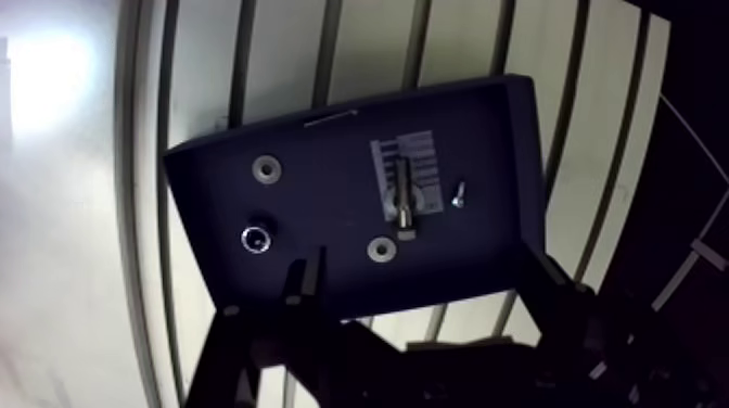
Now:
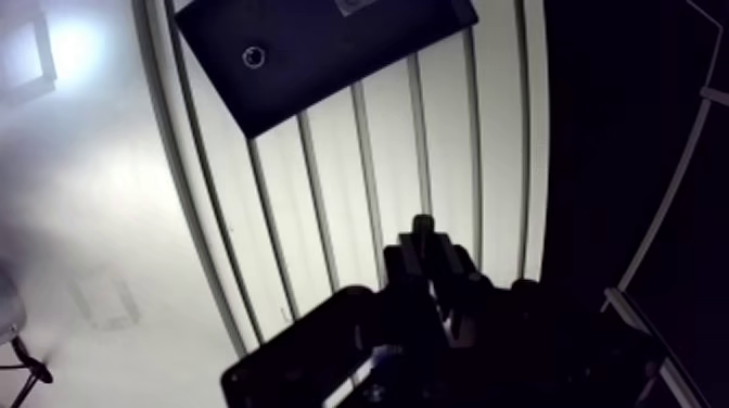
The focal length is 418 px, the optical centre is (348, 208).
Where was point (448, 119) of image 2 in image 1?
hidden
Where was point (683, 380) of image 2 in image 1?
out of view
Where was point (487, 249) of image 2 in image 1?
out of view
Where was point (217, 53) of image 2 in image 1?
[211, 216]
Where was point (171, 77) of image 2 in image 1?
[149, 214]
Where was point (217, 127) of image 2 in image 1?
[193, 290]
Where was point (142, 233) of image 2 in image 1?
[88, 353]
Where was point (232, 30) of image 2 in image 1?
[237, 195]
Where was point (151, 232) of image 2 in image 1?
[98, 357]
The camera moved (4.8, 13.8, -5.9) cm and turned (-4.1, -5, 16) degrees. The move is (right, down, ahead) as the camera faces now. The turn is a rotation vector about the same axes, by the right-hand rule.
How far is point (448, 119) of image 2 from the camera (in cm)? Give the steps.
Match in image 1: hidden, so can't triangulate
Estimated depth ≈ 35.1 cm
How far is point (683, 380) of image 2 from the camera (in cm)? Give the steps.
Match in image 1: out of view, so can't triangulate
Estimated depth ≈ 105.1 cm
